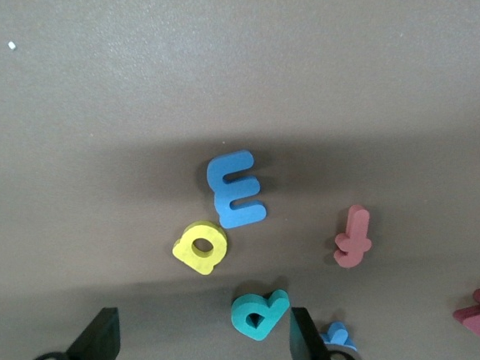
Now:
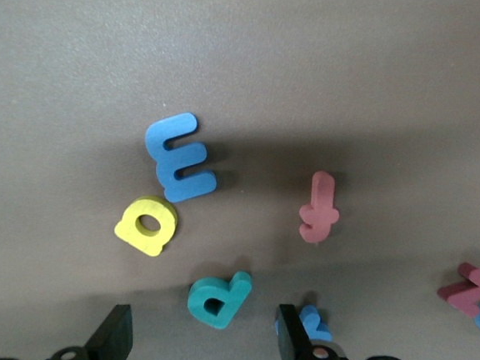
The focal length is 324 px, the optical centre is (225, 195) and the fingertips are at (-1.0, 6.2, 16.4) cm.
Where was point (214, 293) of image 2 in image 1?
[255, 309]
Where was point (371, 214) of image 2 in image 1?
[399, 244]
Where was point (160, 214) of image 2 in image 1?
[214, 238]
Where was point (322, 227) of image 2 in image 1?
[355, 254]
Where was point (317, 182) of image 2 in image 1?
[354, 215]
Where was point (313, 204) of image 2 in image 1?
[349, 234]
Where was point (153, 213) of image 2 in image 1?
[208, 237]
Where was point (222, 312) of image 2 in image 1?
[261, 326]
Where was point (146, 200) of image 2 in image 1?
[202, 225]
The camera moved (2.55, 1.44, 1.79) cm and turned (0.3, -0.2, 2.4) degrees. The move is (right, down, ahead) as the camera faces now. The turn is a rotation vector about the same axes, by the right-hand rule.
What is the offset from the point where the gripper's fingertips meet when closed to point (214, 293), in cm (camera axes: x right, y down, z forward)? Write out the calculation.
In image 1: (255, 309)
Lens distortion: small
Without the rotation = (255, 309) rotated by (-0.3, 0.2, -2.4) degrees = (261, 310)
Disparity in x = 261 - 214 = 47 px
Pixels from centre = 261 - 225 = 36 px
Depth = (focal length * move right - pixels from centre * move ahead) / disparity = (324 * 2.55 - 36 * 1.79) / 47 = (826.2 - 64.44) / 47 = 761.76 / 47 = 16.2 cm
Right of the camera = (x - centre x) * depth / focal length = (214 - 225) * 16.2 / 324 = -0.5 cm
Down from the camera = (y - centre y) * depth / focal length = (293 - 195) * 16.2 / 324 = 4.9 cm
From the fingertips = (right, down, depth) - fingertips = (-0.5, 4.9, 16.2) - (-1.0, 6.2, 16.4) = (0.5, -1.3, -0.2) cm
Between the fingers? maybe
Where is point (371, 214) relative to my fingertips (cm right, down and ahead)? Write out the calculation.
In image 1: (399, 244)
Lens distortion: small
Without the rotation = (399, 244) rotated by (-0.3, 0.2, -2.4) degrees = (403, 238)
Disparity in x = 403 - 371 = 32 px
Pixels from centre = 403 - 225 = 178 px
Depth = (focal length * move right - pixels from centre * move ahead) / disparity = (324 * 2.55 - 178 * 1.79) / 32 = (826.2 - 318.62) / 32 = 507.58 / 32 = 15.9 cm
Right of the camera = (x - centre x) * depth / focal length = (371 - 225) * 15.9 / 324 = 7.2 cm
Down from the camera = (y - centre y) * depth / focal length = (214 - 195) * 15.9 / 324 = 0.9 cm
From the fingertips = (right, down, depth) - fingertips = (7.2, 0.9, 15.9) - (-1.0, 6.2, 16.4) = (8.2, -5.3, -0.5) cm
Between the fingers? no
